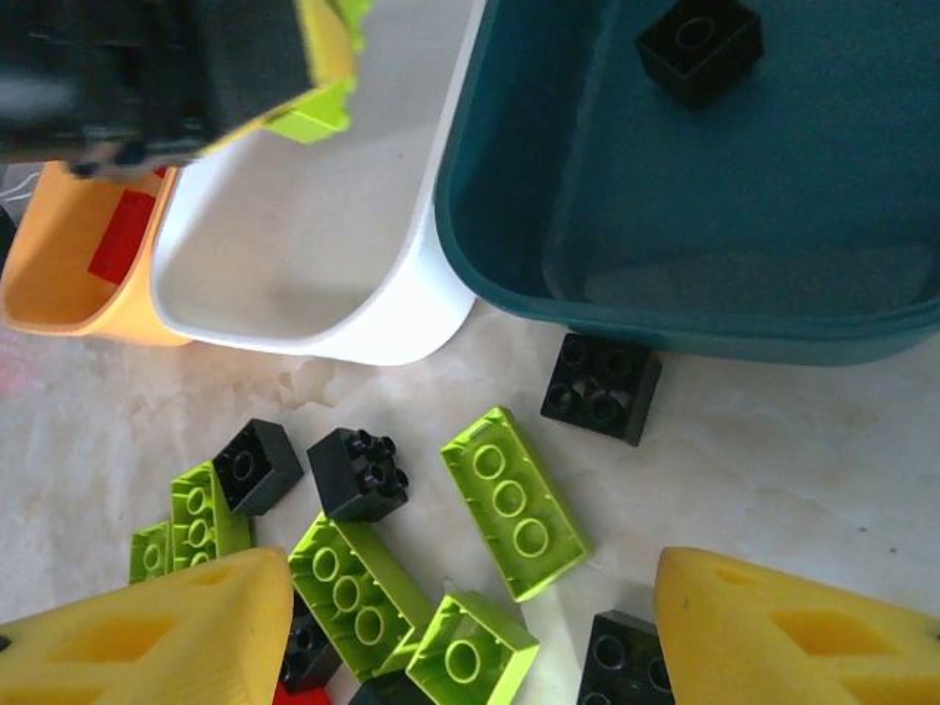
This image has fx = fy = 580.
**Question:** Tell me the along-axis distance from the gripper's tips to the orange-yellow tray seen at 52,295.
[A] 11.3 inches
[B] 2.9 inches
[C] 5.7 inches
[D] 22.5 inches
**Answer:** A

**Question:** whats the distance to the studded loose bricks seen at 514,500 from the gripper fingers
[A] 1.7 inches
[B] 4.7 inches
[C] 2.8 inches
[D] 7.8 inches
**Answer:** B

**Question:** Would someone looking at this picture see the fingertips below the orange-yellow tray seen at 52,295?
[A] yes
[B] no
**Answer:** A

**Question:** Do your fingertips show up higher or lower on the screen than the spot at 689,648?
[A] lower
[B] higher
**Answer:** B

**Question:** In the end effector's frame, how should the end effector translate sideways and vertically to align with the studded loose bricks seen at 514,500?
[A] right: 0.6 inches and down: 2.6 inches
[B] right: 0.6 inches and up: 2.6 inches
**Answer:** A

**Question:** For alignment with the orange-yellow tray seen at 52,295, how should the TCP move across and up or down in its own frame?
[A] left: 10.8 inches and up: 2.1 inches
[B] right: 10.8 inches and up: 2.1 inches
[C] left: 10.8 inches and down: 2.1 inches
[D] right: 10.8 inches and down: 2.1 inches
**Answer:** C

